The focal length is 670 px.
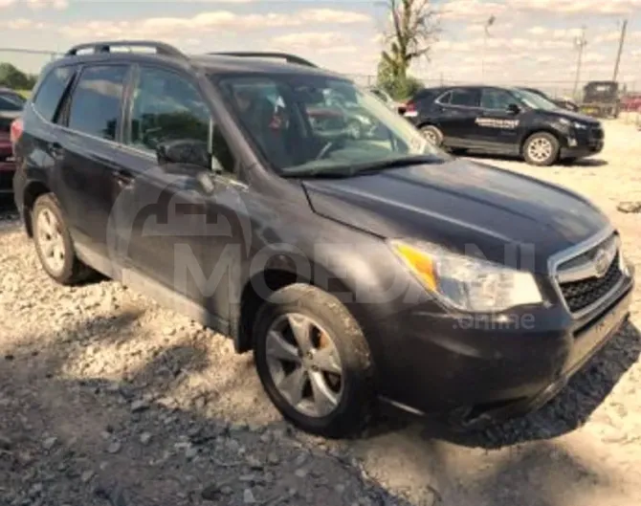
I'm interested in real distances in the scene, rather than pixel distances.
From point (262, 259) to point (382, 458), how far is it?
1093mm

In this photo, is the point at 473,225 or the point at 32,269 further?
the point at 32,269

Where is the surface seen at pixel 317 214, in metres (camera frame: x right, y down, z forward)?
(-0.02, -0.18, 3.07)

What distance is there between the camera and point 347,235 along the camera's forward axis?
295cm

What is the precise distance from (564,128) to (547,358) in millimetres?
11499

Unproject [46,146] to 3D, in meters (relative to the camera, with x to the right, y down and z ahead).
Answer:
(-2.01, -0.78, 4.91)

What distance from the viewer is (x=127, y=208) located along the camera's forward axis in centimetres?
405

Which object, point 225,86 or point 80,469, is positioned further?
point 225,86

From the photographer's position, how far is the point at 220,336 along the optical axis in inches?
167

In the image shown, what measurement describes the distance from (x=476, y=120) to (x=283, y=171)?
1169cm

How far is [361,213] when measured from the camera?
117 inches

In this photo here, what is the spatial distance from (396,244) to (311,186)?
0.59m

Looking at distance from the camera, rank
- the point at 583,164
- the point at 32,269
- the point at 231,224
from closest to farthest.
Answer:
the point at 231,224 → the point at 32,269 → the point at 583,164

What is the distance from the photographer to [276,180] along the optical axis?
3.28m

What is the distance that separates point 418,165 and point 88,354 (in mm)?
2287

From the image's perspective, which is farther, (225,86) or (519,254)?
(225,86)

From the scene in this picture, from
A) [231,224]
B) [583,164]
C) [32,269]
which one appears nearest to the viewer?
[231,224]

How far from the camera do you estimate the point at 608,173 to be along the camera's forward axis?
41.1 feet

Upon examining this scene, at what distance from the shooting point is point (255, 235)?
327cm

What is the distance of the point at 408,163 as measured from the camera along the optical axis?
3855 millimetres

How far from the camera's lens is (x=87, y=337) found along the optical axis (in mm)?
4332

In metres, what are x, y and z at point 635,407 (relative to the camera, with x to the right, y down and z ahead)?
(1.71, 0.83, 3.63)

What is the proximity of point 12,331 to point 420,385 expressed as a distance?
291 centimetres
